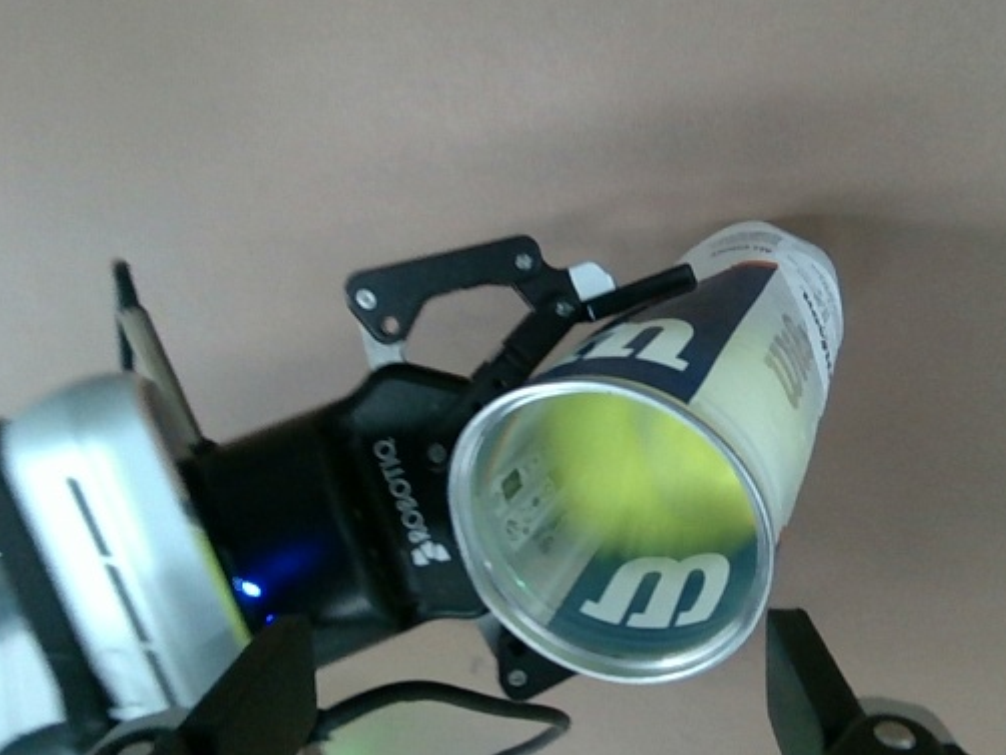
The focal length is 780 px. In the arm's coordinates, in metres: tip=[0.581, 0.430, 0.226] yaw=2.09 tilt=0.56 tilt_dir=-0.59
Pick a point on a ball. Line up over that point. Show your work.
Ball: at (628, 463)
Where the gripper would land: (694, 451)
Error right in the image ≈ -0.021 m
Error up in the image ≈ -0.009 m
Image right, in the arm's axes = (cos(yaw), sin(yaw)) = (cos(2.09), sin(2.09)) = (-0.496, 0.868)
Image up, in the arm's axes = (-sin(yaw), cos(yaw)) = (-0.868, -0.496)
Move = error right × image right + error up × image up = -0.021 × (-0.496, 0.868) + (-0.009) × (-0.868, -0.496) = (0.018, -0.014) m
Goal = tip + move = (0.581, 0.430) + (0.018, -0.014) = (0.599, 0.416) m
Length of the move = √(0.018² + (-0.014)²) = 0.023 m
Lined up before the move (within 0.02 m)? 0.023 ≥ 0.02, so no
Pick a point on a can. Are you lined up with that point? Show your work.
Can: at (740, 381)
Where the gripper would land: (694, 451)
Error right in the image ≈ 0.017 m
Error up in the image ≈ 0.033 m
Image right, in the arm's axes = (cos(yaw), sin(yaw)) = (cos(2.09), sin(2.09)) = (-0.496, 0.868)
Image up, in the arm's axes = (-sin(yaw), cos(yaw)) = (-0.868, -0.496)
Move = error right × image right + error up × image up = 0.017 × (-0.496, 0.868) + 0.033 × (-0.868, -0.496) = (-0.037, -0.002) m
Goal = tip + move = (0.581, 0.430) + (-0.037, -0.002) = (0.544, 0.428) m
Length of the move = √((-0.037)² + (-0.002)²) = 0.037 m
Lined up (within 0.02 m)? 0.037 ≥ 0.02, so no
